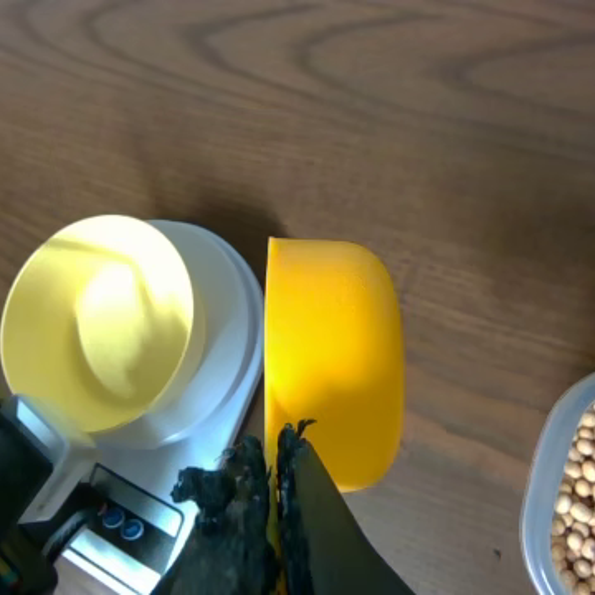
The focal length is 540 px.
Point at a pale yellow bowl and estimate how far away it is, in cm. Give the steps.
Position in the image: (101, 323)
Opposite edges: (53, 237), (141, 413)
Apparent span = sqrt((141 - 53)^2 + (413 - 237)^2) = 197 px
Physical span: about 11.3 cm
Depth = focal length * physical span / apparent span = 540 * 11.3 / 197 = 31.0 cm
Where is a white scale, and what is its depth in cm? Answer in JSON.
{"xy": [134, 473], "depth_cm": 32.3}
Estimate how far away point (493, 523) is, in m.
0.281
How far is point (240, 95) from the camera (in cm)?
40.0
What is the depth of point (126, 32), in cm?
45.0
